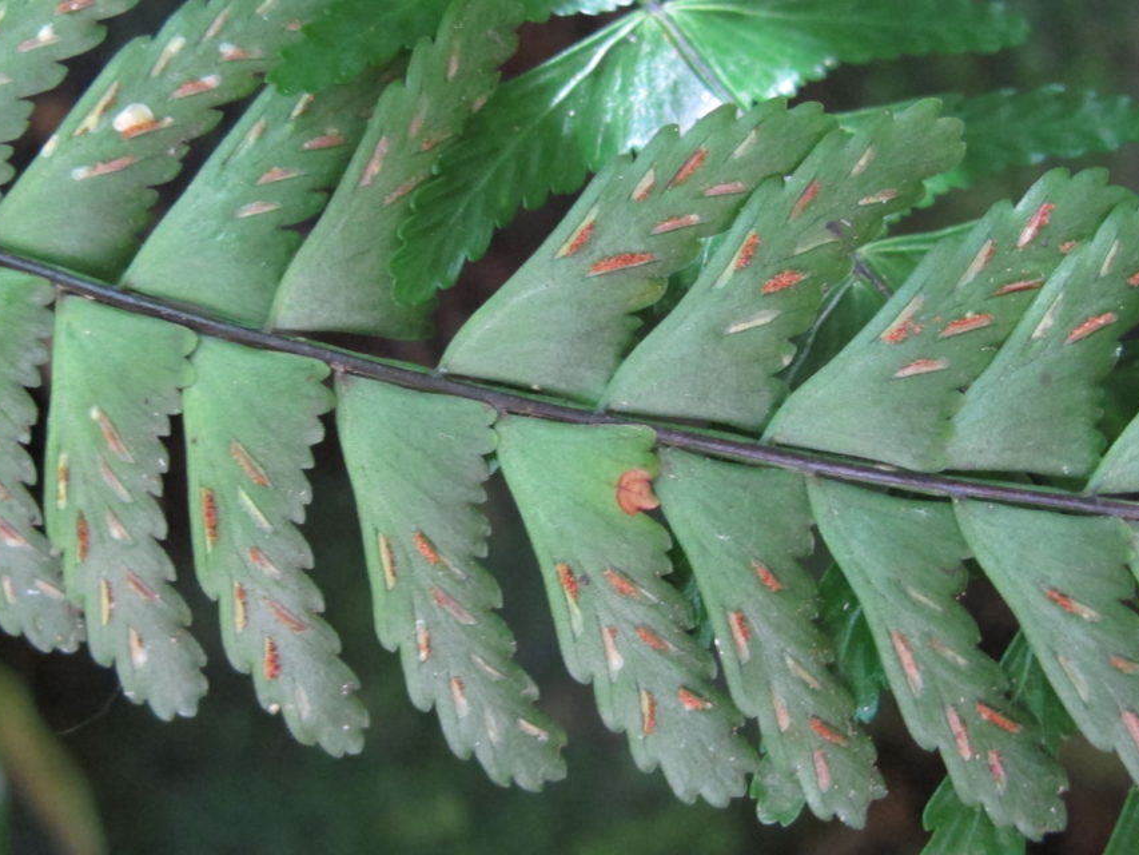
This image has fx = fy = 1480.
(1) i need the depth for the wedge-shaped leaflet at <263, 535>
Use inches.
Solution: 3.4 in
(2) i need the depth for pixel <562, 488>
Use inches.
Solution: 3.4 in
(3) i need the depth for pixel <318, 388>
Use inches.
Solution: 3.4 in
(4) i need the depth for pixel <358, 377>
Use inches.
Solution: 3.5 in
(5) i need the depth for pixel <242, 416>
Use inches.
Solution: 3.5 in
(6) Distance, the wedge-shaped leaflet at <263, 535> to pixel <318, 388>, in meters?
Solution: 0.009 m
